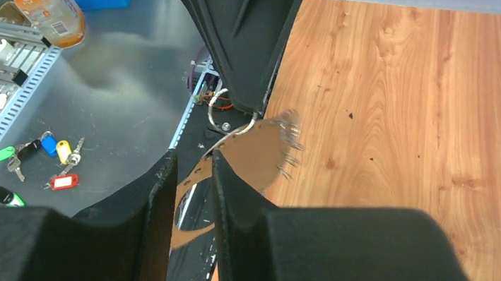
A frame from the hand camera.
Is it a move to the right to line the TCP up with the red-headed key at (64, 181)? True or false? False
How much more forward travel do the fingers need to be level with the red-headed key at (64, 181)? ~16.2 cm
